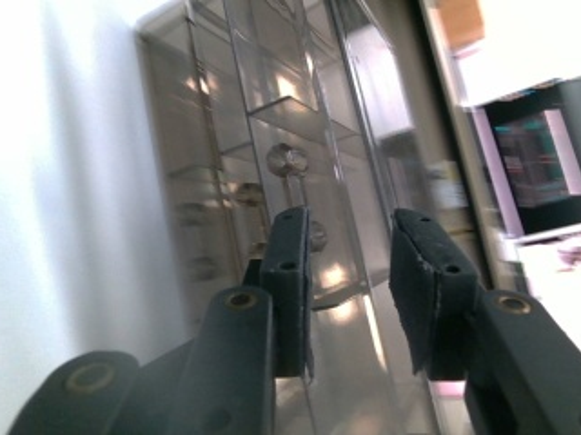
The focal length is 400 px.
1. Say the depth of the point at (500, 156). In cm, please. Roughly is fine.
162 centimeters
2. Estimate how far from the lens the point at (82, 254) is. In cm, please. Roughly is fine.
16 centimeters
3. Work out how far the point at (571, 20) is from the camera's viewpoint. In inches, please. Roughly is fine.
107 inches
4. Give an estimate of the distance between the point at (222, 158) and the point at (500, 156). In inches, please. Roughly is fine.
68 inches
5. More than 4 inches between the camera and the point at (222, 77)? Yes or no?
yes
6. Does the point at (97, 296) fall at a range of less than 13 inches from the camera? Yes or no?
yes
